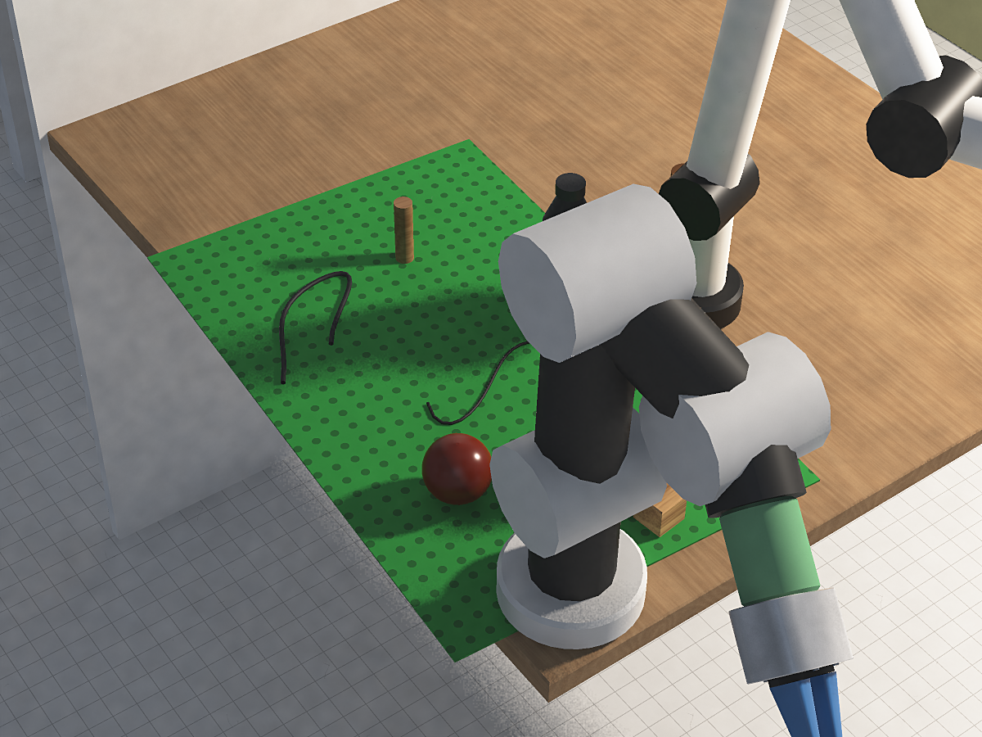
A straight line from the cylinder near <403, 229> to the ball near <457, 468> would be 0.36 m long.
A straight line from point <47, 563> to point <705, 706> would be 0.94 m long.
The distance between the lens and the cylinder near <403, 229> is 1.93 m.
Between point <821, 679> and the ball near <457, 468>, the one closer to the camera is point <821, 679>.
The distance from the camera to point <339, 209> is 2.03 m.
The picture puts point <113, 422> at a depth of 2.47 m.
